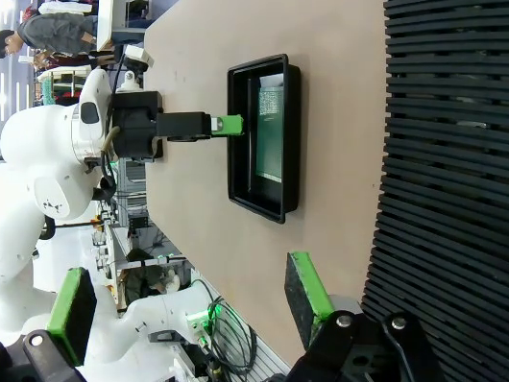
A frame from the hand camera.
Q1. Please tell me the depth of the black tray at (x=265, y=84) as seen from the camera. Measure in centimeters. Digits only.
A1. 44.6

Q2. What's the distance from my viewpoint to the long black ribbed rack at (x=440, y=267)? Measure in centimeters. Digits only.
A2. 21.0

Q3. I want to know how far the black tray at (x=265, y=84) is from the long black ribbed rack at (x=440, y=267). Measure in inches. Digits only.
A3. 12.5

